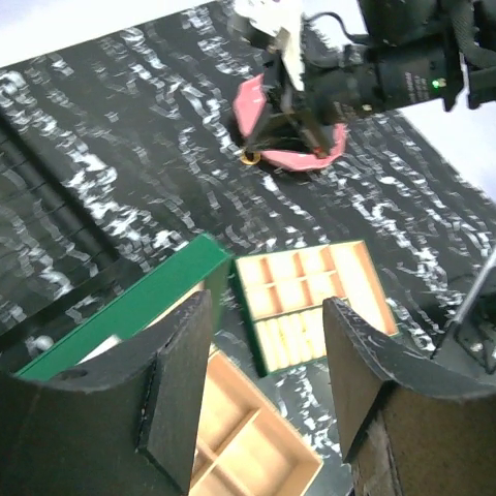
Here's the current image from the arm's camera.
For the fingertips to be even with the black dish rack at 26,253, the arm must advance 8.1in.
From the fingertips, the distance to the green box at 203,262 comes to 5.8in.
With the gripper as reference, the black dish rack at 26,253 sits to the left.
